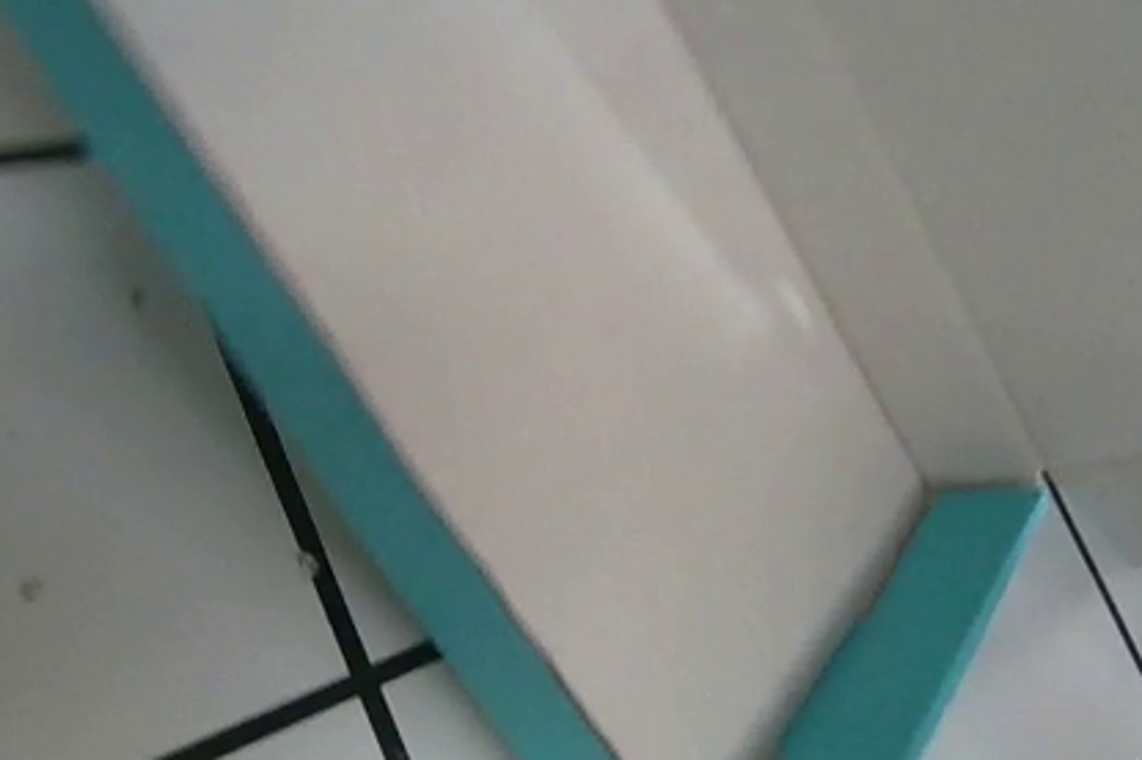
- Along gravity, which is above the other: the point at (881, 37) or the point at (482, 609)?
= point at (881, 37)
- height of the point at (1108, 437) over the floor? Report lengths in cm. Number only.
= 4.3
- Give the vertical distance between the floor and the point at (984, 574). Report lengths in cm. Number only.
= 2.0
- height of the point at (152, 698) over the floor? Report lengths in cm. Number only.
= 0.0
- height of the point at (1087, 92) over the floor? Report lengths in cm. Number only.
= 8.4
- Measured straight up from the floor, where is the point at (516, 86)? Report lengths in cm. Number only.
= 2.4
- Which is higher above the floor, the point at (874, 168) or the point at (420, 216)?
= point at (874, 168)
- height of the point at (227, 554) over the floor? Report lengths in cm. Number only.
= 0.0
